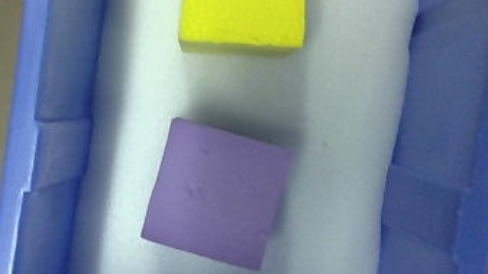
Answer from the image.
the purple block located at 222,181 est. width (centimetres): 5.7
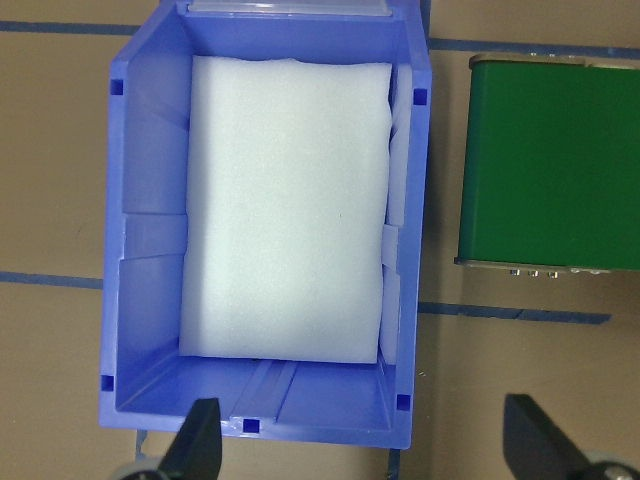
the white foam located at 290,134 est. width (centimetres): 16.4
